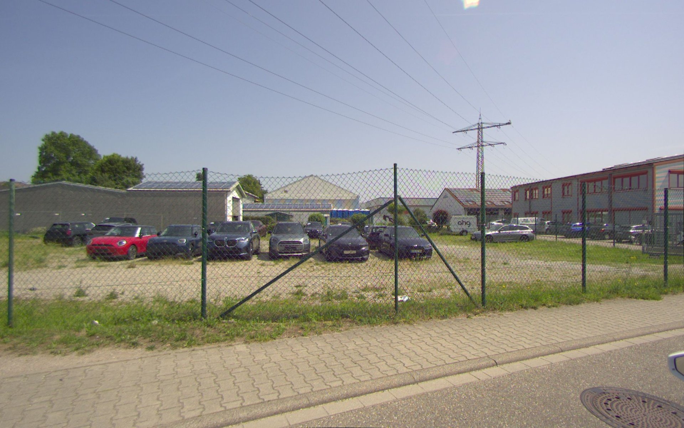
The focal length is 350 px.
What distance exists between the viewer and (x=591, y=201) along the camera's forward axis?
1519 inches

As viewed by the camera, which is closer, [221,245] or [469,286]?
[469,286]

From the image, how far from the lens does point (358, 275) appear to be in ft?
36.2

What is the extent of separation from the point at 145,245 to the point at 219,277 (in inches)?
255

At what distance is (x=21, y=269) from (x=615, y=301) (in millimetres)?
16382

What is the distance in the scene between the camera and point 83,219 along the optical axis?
118ft

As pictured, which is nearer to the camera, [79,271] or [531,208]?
[79,271]

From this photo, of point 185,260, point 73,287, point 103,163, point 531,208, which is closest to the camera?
point 73,287

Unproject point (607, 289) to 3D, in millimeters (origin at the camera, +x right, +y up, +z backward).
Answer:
(5076, -1343, -6780)

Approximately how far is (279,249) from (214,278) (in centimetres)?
514

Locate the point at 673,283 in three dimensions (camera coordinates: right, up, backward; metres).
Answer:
(6.78, -1.33, -7.24)

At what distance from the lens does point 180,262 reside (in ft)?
43.6

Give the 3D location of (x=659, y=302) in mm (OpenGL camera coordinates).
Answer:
(5398, -1409, -6013)

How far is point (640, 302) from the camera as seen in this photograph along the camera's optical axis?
6049 millimetres

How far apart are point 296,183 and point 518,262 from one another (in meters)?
63.9

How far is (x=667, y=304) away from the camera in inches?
231

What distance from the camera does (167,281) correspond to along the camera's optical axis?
933 cm

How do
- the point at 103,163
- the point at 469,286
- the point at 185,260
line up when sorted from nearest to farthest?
the point at 469,286 < the point at 185,260 < the point at 103,163

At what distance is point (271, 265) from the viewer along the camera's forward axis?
12871 millimetres

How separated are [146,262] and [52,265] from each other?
3.03m

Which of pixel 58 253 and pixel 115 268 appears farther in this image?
pixel 58 253

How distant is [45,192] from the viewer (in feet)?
117

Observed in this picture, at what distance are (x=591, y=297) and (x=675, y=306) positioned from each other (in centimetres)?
115
